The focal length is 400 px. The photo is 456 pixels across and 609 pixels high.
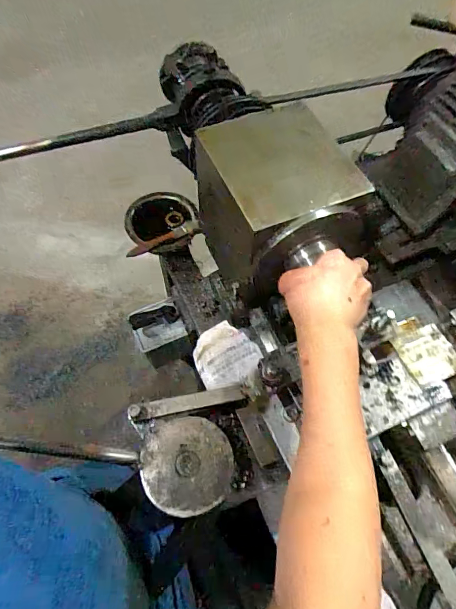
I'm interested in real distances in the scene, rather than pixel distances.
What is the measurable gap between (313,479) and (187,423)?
0.21 m

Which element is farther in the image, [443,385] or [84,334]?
[84,334]

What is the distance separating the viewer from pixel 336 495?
257 mm

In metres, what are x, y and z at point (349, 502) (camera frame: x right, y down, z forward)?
(0.077, 0.126, 0.253)

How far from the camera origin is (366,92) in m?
0.66

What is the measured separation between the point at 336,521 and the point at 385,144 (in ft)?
2.23

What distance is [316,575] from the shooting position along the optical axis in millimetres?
234

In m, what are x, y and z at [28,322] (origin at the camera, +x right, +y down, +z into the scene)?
(-0.740, 0.065, 1.474)

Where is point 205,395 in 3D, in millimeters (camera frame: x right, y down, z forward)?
(-27, 105, 458)

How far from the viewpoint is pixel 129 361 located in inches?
56.58

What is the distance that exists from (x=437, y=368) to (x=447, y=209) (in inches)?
9.86

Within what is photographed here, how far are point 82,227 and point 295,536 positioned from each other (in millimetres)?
1642

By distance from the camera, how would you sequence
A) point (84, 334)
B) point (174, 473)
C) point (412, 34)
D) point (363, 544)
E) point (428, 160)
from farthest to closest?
point (84, 334), point (412, 34), point (428, 160), point (174, 473), point (363, 544)

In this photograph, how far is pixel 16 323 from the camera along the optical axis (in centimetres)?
146.7

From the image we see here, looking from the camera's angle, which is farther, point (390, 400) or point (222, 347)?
point (222, 347)

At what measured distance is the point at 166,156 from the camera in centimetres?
146.2

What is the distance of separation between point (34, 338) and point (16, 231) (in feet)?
1.71

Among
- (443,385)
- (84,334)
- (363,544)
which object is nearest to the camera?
(363,544)

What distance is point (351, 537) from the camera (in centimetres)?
24.2

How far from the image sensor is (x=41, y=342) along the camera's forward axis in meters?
1.45

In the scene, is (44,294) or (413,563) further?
(44,294)

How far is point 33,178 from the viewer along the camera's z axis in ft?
5.24

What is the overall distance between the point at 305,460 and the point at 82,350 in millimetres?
1315
